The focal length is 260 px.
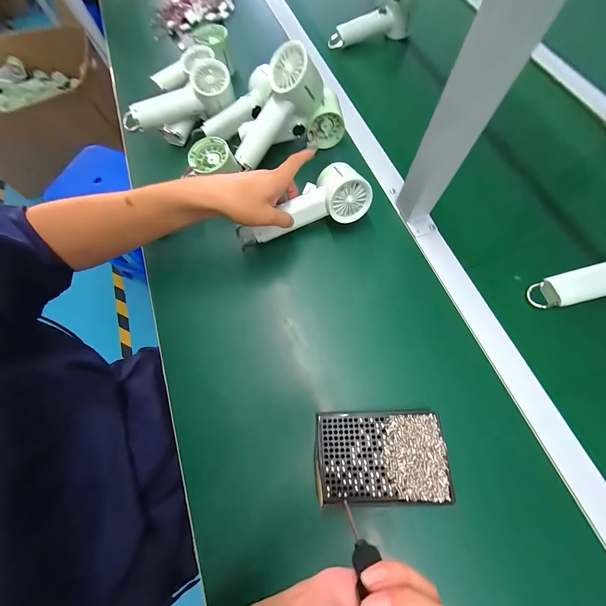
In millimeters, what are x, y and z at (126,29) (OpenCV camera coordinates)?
(-508, -787, 740)

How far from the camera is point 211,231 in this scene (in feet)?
1.445

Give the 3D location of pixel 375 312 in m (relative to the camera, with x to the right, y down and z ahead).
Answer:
(0.140, 0.018, 0.498)

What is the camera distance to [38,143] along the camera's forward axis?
1022mm

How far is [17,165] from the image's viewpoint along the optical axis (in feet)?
3.428

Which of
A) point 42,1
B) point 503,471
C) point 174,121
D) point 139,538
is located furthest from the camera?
point 42,1

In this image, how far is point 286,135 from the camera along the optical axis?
43.5 cm

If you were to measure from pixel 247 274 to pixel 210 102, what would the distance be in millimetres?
286

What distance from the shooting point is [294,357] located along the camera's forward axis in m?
0.522

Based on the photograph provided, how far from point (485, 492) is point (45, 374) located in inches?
24.65

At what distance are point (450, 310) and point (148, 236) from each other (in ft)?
1.640

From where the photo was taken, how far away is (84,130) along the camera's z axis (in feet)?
3.376

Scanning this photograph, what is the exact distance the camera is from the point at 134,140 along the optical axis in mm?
464

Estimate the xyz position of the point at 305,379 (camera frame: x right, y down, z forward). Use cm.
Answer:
(0.6, 15.5, 52.1)

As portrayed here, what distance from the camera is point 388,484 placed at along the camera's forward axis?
277mm

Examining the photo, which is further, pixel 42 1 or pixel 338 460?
pixel 42 1

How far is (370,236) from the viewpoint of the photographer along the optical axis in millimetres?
407

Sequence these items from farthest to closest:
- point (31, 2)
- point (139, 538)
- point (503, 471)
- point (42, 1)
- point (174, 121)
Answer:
1. point (31, 2)
2. point (42, 1)
3. point (174, 121)
4. point (503, 471)
5. point (139, 538)

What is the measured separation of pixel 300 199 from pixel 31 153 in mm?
1330

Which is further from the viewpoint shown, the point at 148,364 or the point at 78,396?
the point at 148,364

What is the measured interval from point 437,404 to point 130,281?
4.059ft

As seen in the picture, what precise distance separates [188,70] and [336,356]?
59.4 centimetres

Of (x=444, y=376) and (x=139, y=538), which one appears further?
(x=444, y=376)
